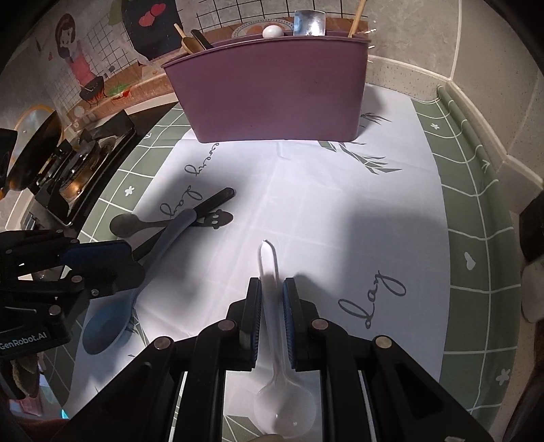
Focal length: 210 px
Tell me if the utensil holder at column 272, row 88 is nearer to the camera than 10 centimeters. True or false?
false
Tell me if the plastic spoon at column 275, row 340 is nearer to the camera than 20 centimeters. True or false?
true
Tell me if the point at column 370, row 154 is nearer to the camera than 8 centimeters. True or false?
false
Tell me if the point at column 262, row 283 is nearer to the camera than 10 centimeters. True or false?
false
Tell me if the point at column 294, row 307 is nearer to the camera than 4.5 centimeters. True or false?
false
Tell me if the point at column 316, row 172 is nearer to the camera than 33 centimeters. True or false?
true
